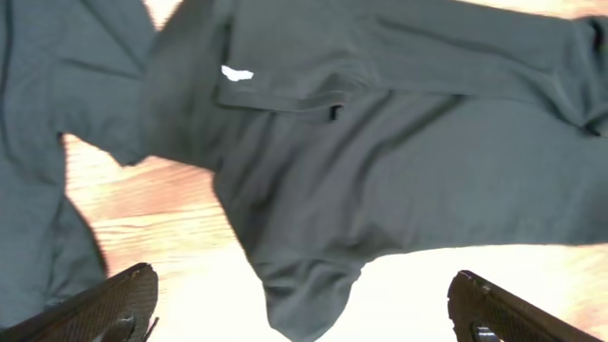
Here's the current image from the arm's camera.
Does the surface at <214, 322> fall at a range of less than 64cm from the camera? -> Yep.
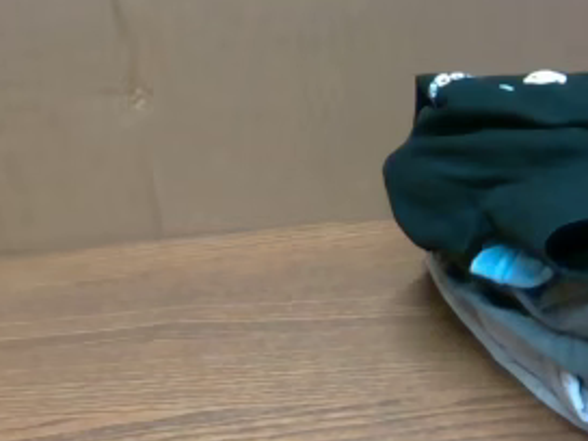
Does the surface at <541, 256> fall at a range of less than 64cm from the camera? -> Yep.
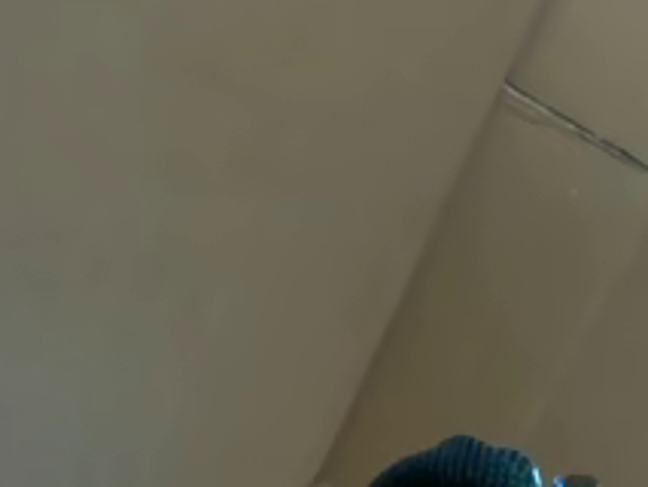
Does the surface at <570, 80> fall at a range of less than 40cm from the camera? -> Nope.
